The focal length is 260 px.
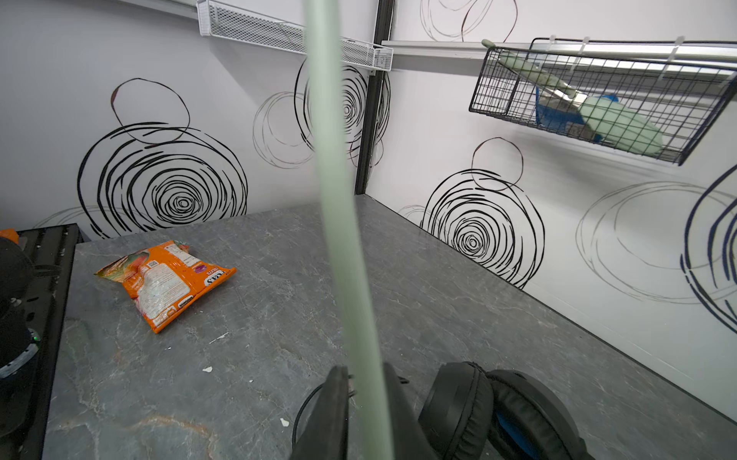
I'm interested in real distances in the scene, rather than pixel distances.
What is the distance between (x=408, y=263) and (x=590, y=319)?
0.366 meters

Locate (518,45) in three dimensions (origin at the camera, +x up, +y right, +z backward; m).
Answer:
(0.328, 0.303, -0.492)

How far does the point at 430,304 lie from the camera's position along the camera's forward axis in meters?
0.479

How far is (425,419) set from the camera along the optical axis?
242 mm

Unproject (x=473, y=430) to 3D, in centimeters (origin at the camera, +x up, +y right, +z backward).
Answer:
(-16.4, 9.8, -22.3)

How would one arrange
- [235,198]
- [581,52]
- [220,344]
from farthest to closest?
[235,198] → [581,52] → [220,344]

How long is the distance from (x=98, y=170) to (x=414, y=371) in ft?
2.209

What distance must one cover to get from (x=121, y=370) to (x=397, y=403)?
391 mm

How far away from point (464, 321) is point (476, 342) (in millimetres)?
42

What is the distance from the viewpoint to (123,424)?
26.2cm

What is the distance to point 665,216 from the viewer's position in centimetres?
41.8

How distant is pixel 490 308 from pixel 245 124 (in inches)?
26.49

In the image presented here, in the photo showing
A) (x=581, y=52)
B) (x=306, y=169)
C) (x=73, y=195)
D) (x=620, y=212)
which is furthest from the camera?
(x=306, y=169)

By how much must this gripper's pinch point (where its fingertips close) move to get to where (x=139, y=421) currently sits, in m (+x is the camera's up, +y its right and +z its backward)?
(-0.136, -0.227, -0.172)

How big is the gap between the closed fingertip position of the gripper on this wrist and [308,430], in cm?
3.3

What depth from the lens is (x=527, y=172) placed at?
0.560 m

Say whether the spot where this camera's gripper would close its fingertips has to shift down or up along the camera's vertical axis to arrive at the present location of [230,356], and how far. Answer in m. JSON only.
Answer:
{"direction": "down", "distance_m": 0.107}

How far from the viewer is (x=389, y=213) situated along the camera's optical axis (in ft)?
2.595

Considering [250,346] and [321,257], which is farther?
[321,257]

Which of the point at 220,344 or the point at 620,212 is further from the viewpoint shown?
the point at 620,212

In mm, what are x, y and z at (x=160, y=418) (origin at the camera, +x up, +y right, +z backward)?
(-188, -210, -271)

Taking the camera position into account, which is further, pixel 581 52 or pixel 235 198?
pixel 235 198

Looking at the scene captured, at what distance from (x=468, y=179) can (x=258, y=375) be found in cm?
60.8

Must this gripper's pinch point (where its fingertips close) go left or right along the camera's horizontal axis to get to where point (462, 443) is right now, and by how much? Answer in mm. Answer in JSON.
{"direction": "right", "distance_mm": 89}

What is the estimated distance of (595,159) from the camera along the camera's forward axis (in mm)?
472

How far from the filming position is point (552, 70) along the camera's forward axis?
46.1cm

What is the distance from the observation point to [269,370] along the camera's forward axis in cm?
33.1
